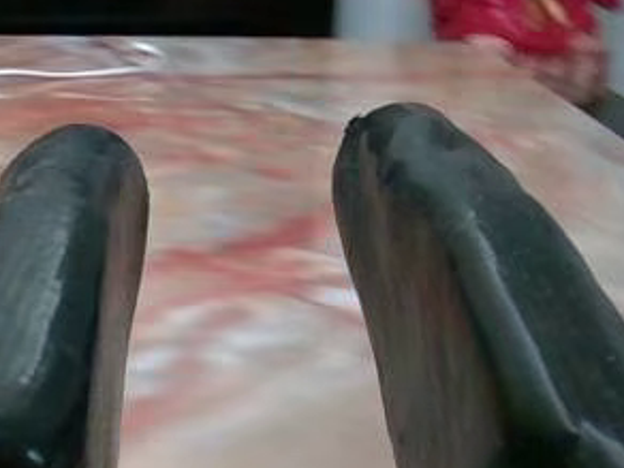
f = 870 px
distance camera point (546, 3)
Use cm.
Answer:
I'd say 120.6 cm.
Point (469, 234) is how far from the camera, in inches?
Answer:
Estimated at 2.8 in.
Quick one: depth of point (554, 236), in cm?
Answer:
I'd estimate 7.3 cm.
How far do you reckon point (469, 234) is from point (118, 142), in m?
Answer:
Roughly 0.040 m in a straight line.
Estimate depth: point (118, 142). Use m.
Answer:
The depth is 0.091 m.
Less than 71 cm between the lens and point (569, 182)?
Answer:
Yep.
